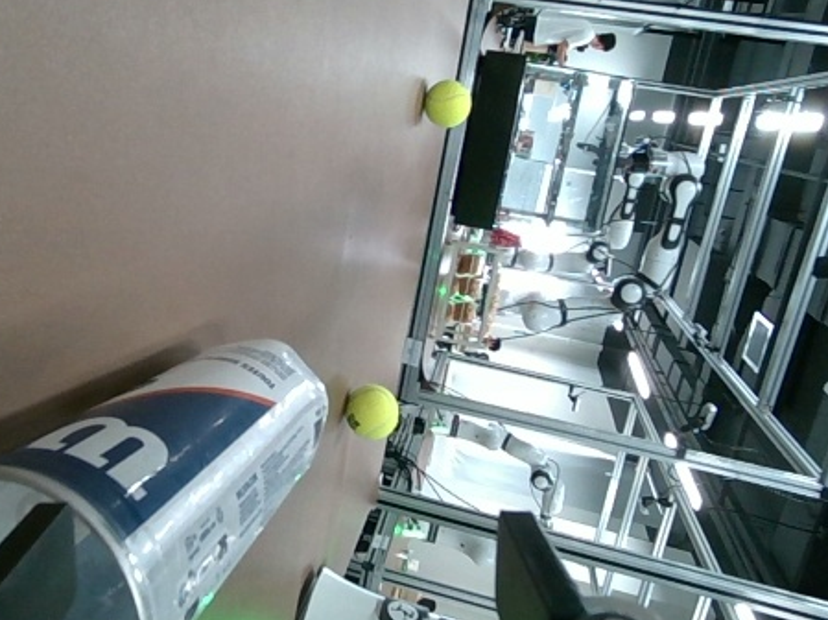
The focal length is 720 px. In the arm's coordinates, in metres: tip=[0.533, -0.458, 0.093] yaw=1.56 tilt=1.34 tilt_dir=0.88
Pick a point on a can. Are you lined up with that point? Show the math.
Can: pixel (152, 475)
Spot straight below the gripper: (36, 479)
Offset right in the picture ≈ 0.018 m
Offset up in the picture ≈ -0.017 m
Picture right, in the arm's axes = (cos(yaw), sin(yaw)) = (cos(1.56), sin(1.56)) = (0.011, 1.000)
Picture up, in the arm's axes = (-sin(yaw), cos(yaw)) = (-1.000, 0.011)
Move = offset right × picture right + offset up × picture up = 0.018 × (0.011, 1.000) + (-0.017) × (-1.000, 0.011) = (0.017, 0.018) m
Target = tip + move = (0.533, -0.458) + (0.017, 0.018) = (0.550, -0.440) m
Distance to move = √(0.017² + 0.018²) = 0.025 m
Lined up (within 0.02 m)? 0.025 ≥ 0.02, so no
